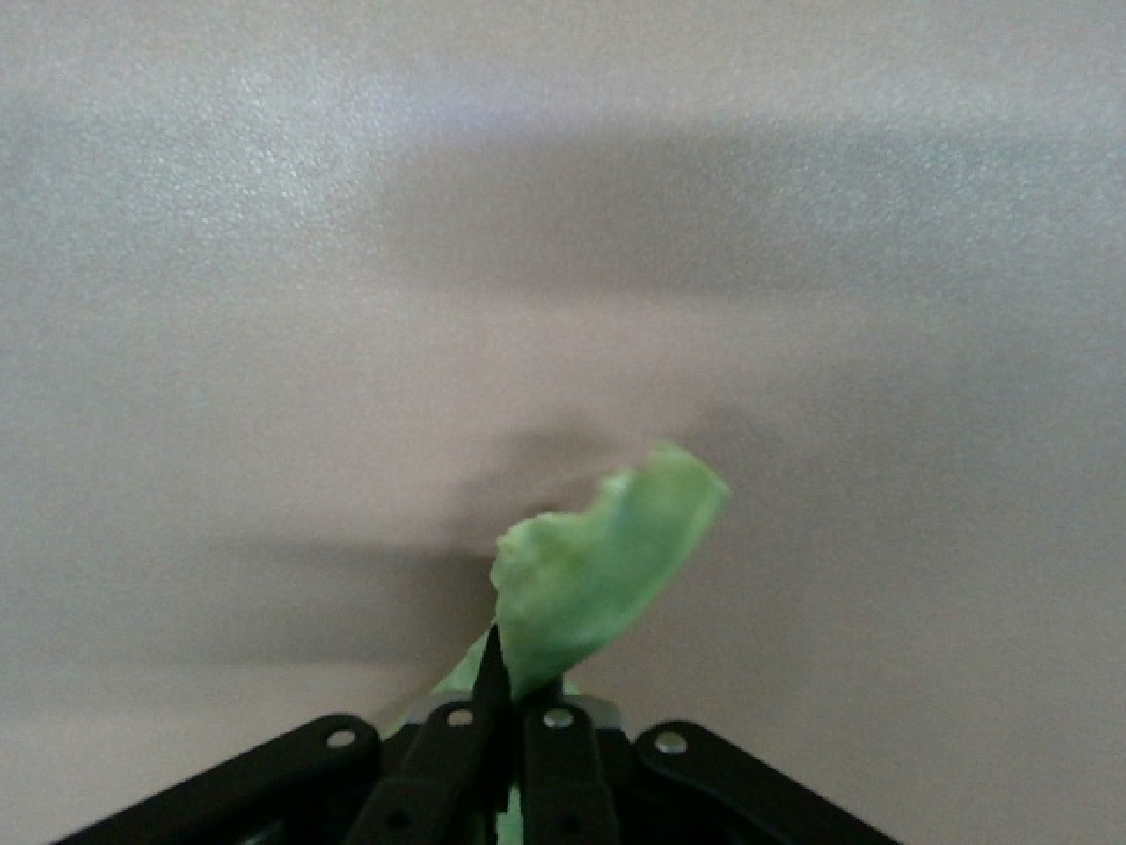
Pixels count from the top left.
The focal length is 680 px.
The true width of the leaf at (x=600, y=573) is 2.6 cm.
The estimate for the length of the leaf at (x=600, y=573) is 5.7 cm.
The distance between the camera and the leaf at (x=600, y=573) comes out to 13.8 cm.
